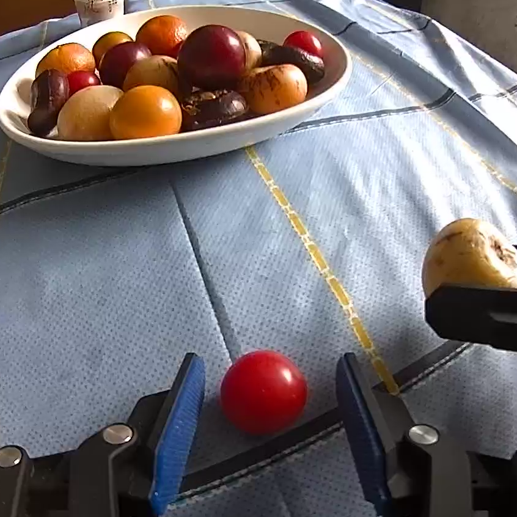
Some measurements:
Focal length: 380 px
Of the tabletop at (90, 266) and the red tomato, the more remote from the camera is the tabletop.
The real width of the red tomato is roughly 0.03 m.
